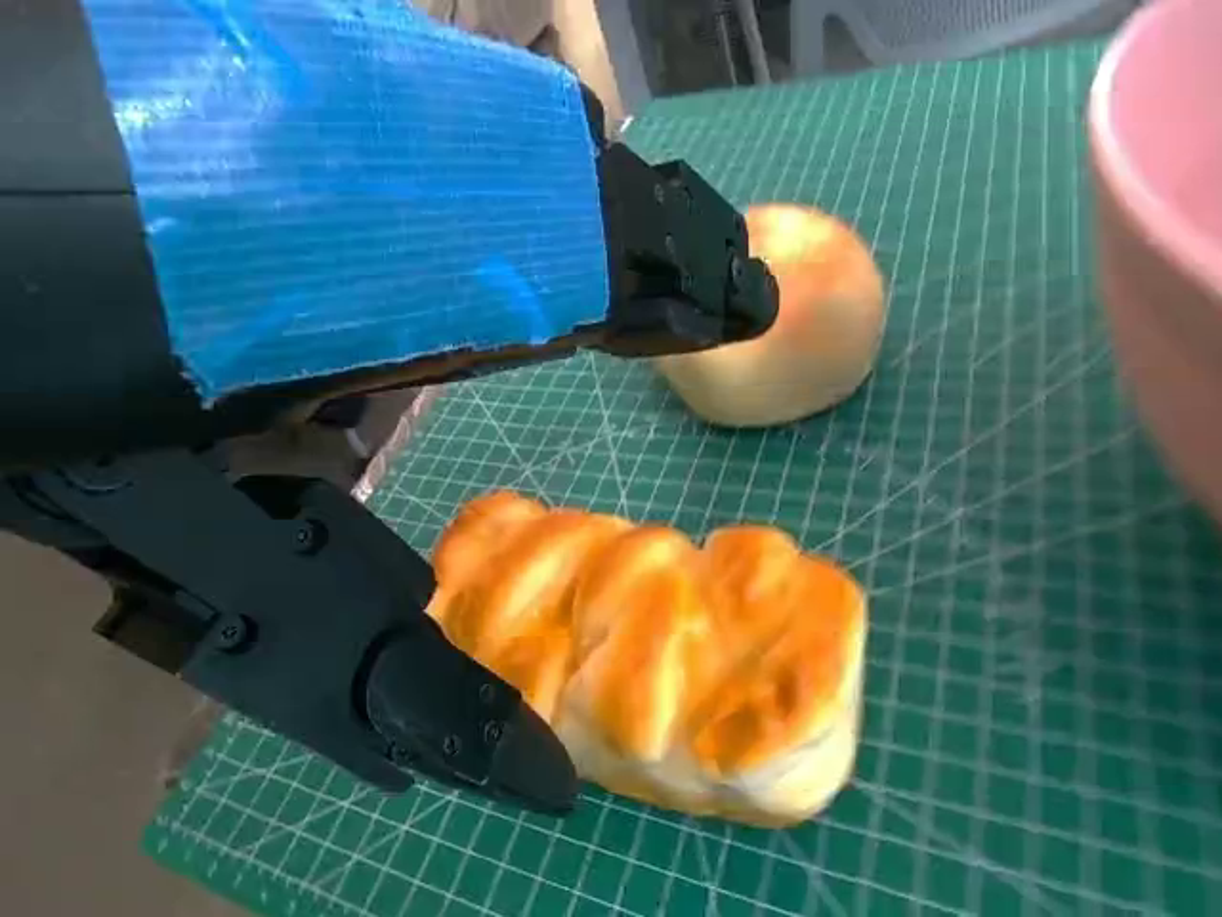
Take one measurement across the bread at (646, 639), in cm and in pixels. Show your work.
True size ~ 5.8 cm
Opposite edges: (626, 793), (661, 528)
Apparent size = sqrt((661 - 626)**2 + (793 - 528)**2) = 267 px
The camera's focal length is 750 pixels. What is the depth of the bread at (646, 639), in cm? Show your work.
Distance = focal length * true size / apparent size = 750 * 5.8 / 267 = 16.3 cm
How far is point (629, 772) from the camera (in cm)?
15.6
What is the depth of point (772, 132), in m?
0.37
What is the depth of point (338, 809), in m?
0.19
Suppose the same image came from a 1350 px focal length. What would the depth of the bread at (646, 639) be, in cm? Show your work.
Distance = focal length * true size / apparent size = 1350 * 5.8 / 267 = 29.3 cm
